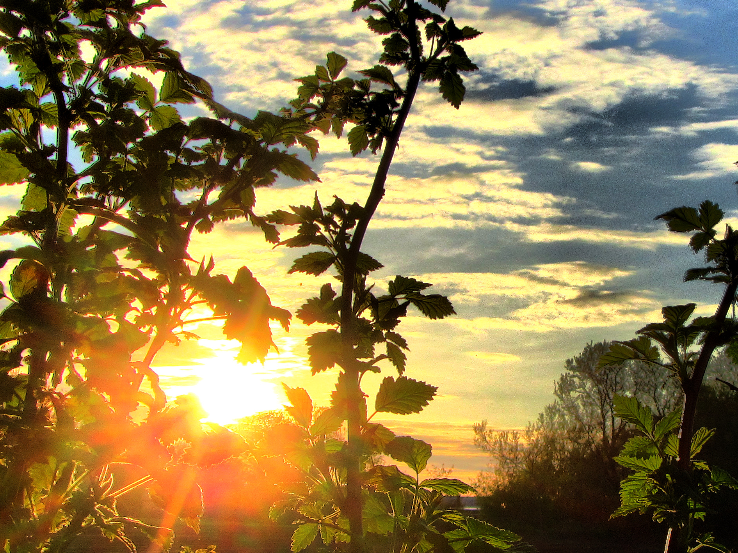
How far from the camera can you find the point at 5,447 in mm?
1658

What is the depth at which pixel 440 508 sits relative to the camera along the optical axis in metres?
1.72

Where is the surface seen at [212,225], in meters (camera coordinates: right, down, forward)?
(-0.29, -0.10, 1.76)

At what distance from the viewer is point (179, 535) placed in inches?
79.4

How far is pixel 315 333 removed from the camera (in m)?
1.59

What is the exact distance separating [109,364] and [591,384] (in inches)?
802

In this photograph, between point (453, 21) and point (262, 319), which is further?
point (453, 21)

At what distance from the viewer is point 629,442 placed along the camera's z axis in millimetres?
1687

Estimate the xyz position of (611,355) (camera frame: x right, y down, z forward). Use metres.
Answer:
(0.44, 0.14, 1.55)

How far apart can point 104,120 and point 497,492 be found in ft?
72.8

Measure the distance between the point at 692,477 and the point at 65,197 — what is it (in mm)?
1206

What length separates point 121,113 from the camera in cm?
186

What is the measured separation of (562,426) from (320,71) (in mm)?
22657

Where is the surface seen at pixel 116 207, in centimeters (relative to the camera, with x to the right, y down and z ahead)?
(-45, -13, 176)

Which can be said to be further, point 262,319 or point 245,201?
point 245,201

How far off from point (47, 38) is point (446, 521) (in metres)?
1.18

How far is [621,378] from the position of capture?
1849 cm

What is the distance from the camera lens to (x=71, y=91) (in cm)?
188

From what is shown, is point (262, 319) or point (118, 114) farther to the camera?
point (118, 114)

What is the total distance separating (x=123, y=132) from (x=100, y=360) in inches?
18.2

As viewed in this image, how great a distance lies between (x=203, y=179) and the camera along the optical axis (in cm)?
178
